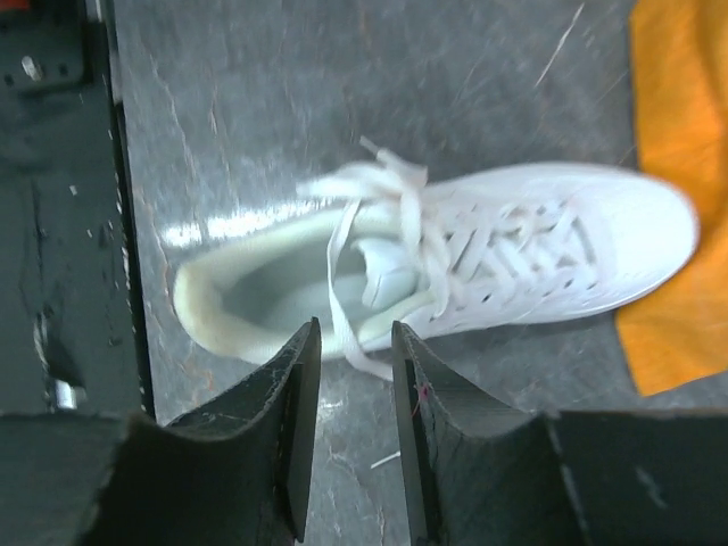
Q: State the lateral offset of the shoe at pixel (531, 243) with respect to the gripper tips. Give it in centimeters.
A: 8.3 centimeters right to line up with the shoe at pixel (531, 243).
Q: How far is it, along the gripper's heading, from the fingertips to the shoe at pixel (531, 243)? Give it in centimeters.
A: Approx. 6.6 centimeters.
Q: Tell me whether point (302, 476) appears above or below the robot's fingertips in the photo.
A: Point (302, 476) appears below the robot's fingertips in the photo.
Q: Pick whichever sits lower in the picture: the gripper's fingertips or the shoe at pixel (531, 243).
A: In the picture, the gripper's fingertips appear lower than the shoe at pixel (531, 243).
